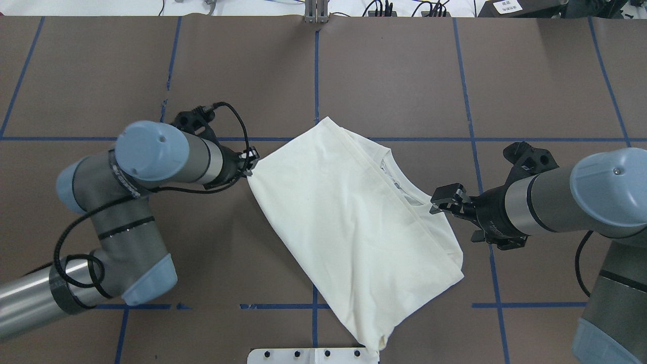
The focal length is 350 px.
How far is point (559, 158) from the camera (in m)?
0.89
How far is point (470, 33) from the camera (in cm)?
102.4
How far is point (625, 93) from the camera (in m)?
0.96
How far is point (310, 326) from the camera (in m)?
0.74
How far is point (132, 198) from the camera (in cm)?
49.4
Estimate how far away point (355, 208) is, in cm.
82.7
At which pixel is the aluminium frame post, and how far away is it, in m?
(315, 11), 0.995 m
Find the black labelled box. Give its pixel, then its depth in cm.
(493, 8), 111.7 cm
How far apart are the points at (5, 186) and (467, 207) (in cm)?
102.1
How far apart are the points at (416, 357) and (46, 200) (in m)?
0.91
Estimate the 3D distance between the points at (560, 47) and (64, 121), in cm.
137.1
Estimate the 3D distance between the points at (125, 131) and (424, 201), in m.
0.64
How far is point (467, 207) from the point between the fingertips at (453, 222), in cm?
10.4
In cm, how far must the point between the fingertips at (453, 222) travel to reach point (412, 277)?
18.5
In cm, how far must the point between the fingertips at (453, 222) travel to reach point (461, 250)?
18.8
